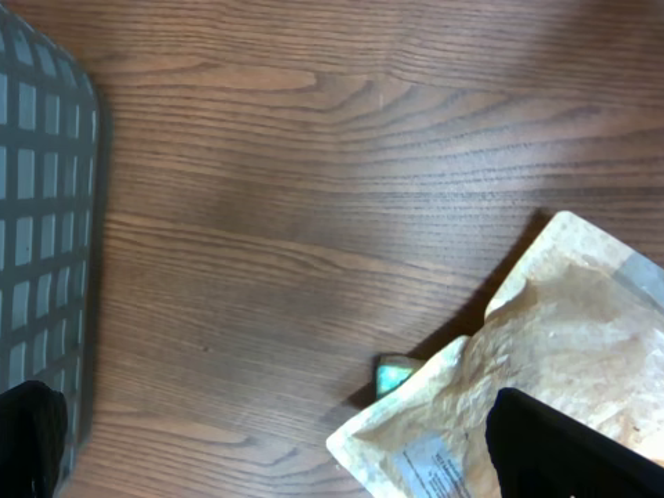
Estimate the left/right move needed to align the gripper with the beige pouch near (584, 340). Reply in plain English.

Roughly 167 mm right.

How far is it, along the gripper's heading, from the fingertips to the beige pouch near (584, 340)? Reply in plain English.

Something like 121 mm.

